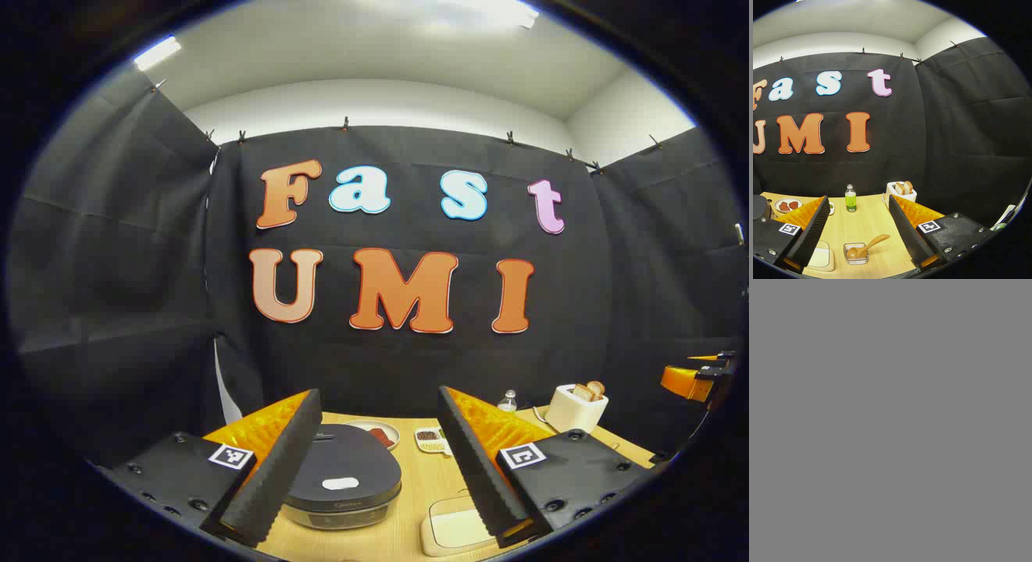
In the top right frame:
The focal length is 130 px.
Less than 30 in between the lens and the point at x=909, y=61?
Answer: no
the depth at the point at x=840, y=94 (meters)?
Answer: Maybe 0.741 m.
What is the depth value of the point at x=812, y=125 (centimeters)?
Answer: That's 67.5 cm.
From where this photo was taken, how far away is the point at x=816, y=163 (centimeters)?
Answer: Roughly 69.4 cm.
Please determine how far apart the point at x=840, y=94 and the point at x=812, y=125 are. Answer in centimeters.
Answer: Estimated: 30.5 cm.
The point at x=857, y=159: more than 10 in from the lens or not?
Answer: yes
